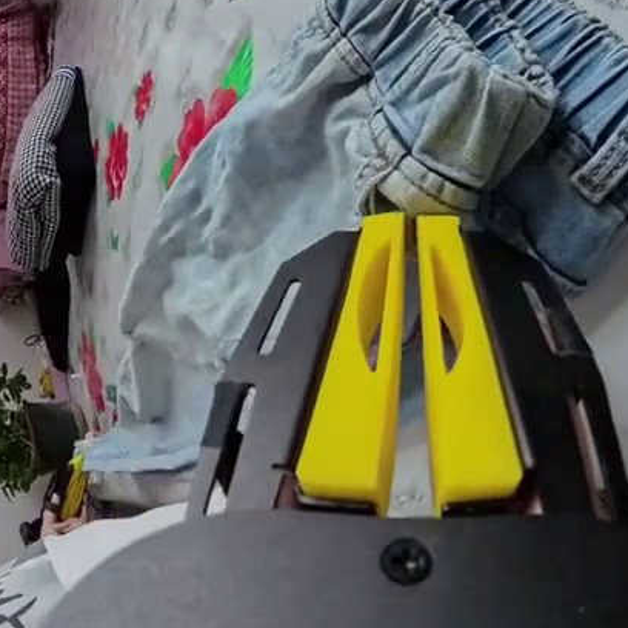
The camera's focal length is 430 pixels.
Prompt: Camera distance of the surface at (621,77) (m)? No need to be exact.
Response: 0.10 m

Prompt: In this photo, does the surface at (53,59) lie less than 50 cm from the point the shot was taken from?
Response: no

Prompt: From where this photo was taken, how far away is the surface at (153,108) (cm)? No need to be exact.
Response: 45 cm

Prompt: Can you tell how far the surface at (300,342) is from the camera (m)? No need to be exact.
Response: 0.09 m

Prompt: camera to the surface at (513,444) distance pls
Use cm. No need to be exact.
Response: 6 cm

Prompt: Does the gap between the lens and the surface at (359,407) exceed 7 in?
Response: no

